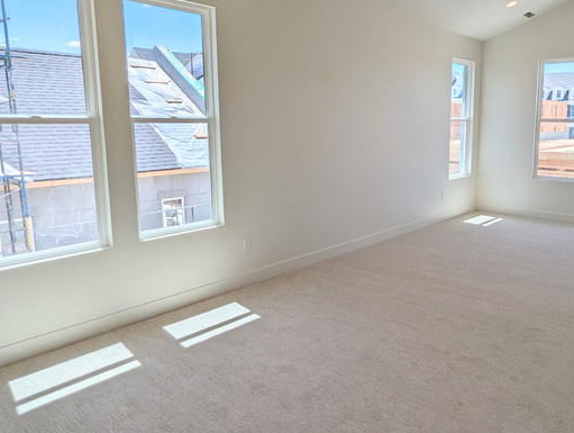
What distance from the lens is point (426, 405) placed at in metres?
2.41

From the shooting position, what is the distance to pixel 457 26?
564cm

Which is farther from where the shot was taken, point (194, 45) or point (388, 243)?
point (388, 243)

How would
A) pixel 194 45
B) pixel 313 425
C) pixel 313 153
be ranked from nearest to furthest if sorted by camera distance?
pixel 313 425 → pixel 194 45 → pixel 313 153

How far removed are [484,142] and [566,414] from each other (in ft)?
16.7

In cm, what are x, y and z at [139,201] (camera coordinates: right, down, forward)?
(-95, -11, 360)

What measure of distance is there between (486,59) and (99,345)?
227 inches

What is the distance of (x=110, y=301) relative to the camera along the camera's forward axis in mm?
3556

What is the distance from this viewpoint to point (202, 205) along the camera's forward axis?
396 centimetres

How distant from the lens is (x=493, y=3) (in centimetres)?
504

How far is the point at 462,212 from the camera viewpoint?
22.0 feet

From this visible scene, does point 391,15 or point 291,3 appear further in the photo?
point 391,15

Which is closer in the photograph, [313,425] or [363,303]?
[313,425]

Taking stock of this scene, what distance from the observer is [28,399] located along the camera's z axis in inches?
111

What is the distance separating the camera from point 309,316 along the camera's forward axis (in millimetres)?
3570

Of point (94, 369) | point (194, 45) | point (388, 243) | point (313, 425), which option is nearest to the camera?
point (313, 425)

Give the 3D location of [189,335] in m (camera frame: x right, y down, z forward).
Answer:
(-0.59, 0.76, 3.41)

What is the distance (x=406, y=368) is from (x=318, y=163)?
7.70ft

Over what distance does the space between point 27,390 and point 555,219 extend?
5.86 m

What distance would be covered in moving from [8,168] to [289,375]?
6.41ft

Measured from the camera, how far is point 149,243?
12.0 feet

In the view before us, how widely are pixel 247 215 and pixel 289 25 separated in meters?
1.65

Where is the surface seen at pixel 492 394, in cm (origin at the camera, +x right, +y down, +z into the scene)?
(107, 91, 244)
